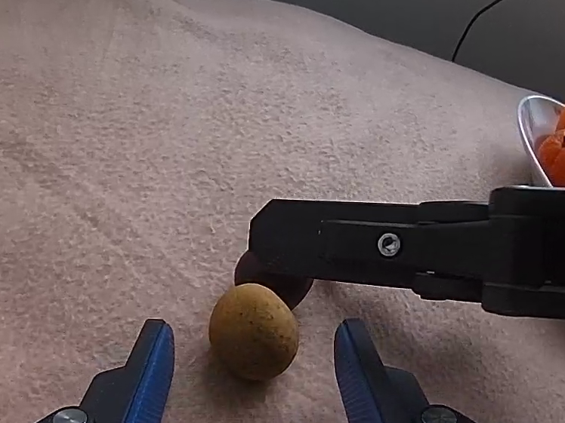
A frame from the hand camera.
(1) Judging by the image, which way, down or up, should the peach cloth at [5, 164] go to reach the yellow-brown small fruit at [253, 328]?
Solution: Down.
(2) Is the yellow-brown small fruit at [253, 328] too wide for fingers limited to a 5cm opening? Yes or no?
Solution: No.
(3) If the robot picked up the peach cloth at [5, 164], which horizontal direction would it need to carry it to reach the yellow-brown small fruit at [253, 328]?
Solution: Right.
